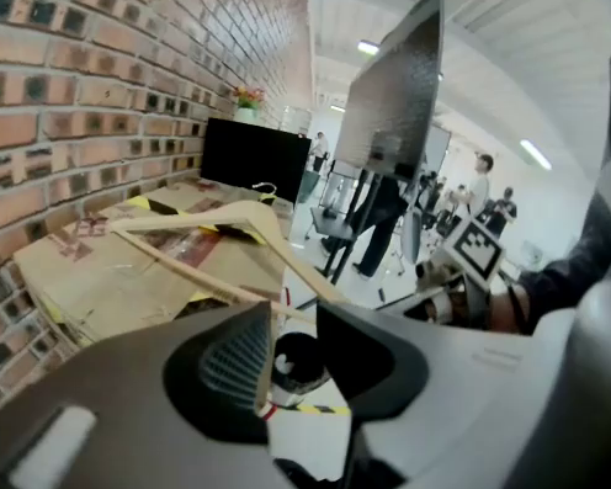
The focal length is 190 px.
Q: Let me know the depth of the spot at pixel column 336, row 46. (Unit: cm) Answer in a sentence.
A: Measured from the camera, the spot at pixel column 336, row 46 is 203.3 centimeters away.
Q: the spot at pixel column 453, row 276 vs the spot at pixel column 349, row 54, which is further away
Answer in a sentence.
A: Given the spot at pixel column 453, row 276 and the spot at pixel column 349, row 54, the farther one from the lens is the spot at pixel column 349, row 54.
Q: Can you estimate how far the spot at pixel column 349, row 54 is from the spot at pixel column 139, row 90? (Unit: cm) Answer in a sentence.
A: The real-world distance between the spot at pixel column 139, row 90 and the spot at pixel column 349, row 54 is approximately 367.6 centimeters.
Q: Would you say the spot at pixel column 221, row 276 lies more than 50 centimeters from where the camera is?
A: No
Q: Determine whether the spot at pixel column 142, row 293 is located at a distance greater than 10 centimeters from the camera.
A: Yes
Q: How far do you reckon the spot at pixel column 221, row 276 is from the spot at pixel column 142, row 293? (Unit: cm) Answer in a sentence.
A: The distance from the spot at pixel column 221, row 276 to the spot at pixel column 142, row 293 is 11.2 centimeters.
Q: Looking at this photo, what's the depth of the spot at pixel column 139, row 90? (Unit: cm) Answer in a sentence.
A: From where the picture was taken, the spot at pixel column 139, row 90 is about 23.2 centimeters away.
